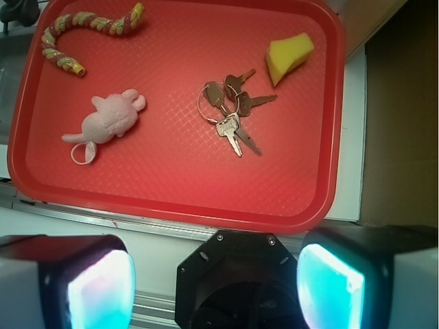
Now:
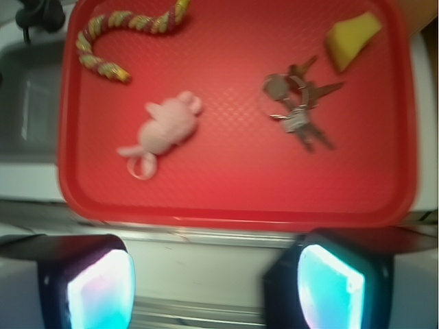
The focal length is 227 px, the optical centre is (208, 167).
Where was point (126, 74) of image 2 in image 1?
[81, 68]
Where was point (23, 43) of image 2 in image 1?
[2, 34]
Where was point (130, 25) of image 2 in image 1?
[91, 25]
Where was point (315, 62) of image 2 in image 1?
[253, 75]
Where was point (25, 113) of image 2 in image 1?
out of view
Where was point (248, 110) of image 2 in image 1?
[187, 112]
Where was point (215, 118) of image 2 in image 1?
[156, 117]
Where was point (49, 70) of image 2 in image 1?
[16, 59]
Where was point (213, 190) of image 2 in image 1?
[147, 182]
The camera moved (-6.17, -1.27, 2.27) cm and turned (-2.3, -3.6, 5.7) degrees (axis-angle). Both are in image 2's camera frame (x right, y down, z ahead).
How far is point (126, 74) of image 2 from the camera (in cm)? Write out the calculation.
Match in image 1: (81, 68)
Lens distortion: too large to triangulate
Depth ≈ 26.3 cm
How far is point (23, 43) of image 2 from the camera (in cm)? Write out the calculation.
Match in image 1: (2, 34)
Lens distortion: too large to triangulate
Depth ≈ 29.9 cm
